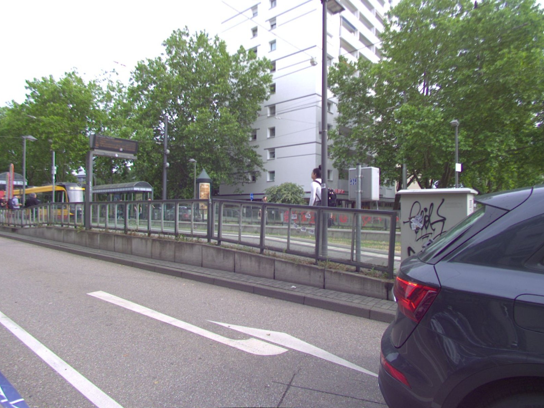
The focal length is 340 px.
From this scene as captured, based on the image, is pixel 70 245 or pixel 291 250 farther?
pixel 70 245

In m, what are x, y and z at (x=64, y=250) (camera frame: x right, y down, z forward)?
(-6.74, 1.48, 10.77)

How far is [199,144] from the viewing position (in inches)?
1369

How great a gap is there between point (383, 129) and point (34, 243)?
99.9ft

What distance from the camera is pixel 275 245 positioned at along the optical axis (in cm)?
729

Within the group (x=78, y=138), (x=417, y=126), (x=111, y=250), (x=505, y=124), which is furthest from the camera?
(x=78, y=138)

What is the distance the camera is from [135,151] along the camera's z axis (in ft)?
40.8

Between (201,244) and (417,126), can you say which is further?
(417,126)

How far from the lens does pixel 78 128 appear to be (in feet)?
132

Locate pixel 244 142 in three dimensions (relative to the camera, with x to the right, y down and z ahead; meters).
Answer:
(-3.23, -6.97, 39.24)

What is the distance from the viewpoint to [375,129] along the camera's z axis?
33761 mm

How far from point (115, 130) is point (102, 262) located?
125ft

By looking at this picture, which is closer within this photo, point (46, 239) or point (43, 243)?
point (43, 243)

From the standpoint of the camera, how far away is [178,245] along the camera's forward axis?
303 inches

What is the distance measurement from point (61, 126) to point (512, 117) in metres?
43.8

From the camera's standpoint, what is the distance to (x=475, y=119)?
2610 centimetres

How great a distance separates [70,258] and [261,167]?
1269 inches

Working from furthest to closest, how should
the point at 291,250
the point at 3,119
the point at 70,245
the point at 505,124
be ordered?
the point at 3,119 > the point at 505,124 > the point at 70,245 > the point at 291,250

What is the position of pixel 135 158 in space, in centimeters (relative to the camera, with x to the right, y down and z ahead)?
(-511, -166, 1245)

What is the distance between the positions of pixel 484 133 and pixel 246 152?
1040 inches

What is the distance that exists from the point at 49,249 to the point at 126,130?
84.2 ft

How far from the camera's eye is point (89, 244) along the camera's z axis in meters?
10.7

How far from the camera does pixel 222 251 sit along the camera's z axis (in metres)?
6.73
